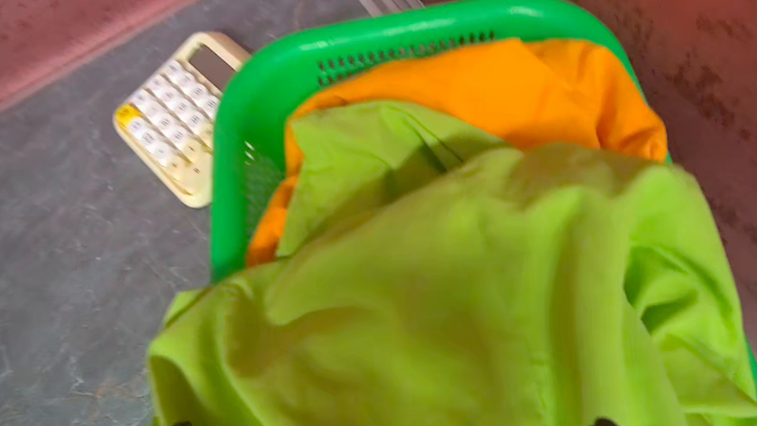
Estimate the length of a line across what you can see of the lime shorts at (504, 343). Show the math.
Real size ~ 25.7 cm
Edge pixels: (151, 343), (747, 343)
Size in the image = 747 - 151 = 596 px
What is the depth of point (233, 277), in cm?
20.4
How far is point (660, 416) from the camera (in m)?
0.138
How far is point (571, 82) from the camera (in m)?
0.232
